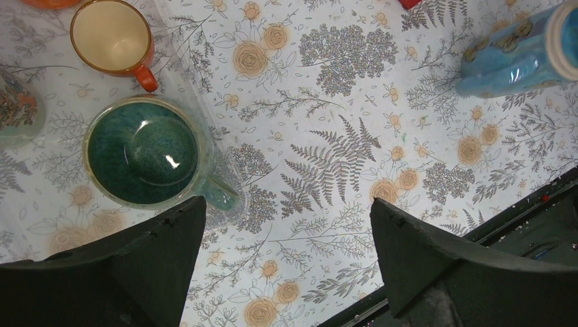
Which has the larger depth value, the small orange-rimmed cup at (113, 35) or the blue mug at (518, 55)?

It's the blue mug.

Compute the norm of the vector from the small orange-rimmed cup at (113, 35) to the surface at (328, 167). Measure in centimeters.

My estimate is 26.2cm.

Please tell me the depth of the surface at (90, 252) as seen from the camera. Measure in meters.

Around 0.078m.

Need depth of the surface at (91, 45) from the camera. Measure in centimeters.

I'd estimate 25.3cm.

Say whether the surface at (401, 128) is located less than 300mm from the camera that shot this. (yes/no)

No

